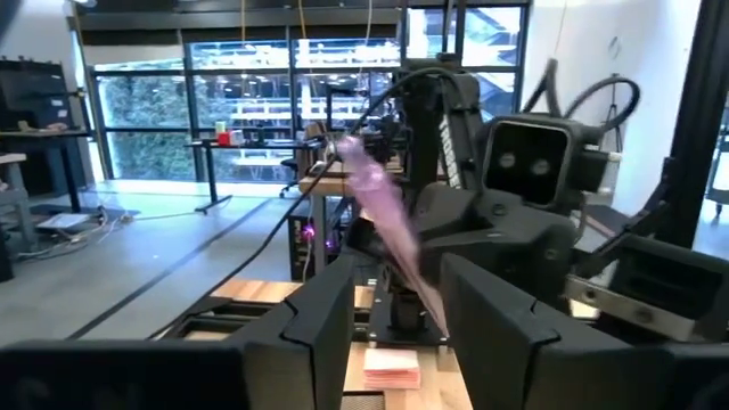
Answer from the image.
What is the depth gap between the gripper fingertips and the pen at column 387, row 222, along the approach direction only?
0.6cm
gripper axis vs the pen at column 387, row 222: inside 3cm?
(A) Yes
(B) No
A
